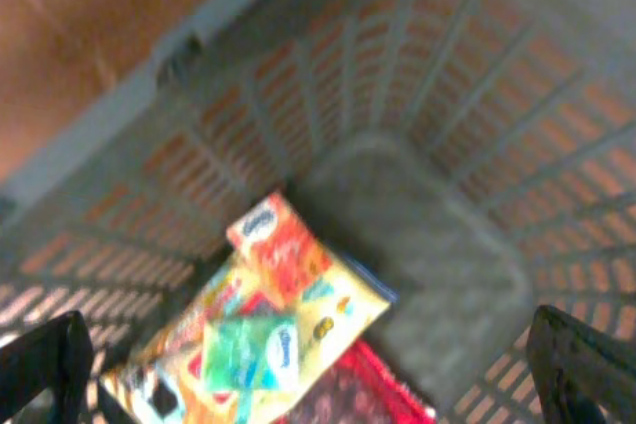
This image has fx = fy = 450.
Is the red snack bag @ (356, 395) at a distance of less than 600 millimetres from the tips of the gripper fingers? Answer yes or no. Yes.
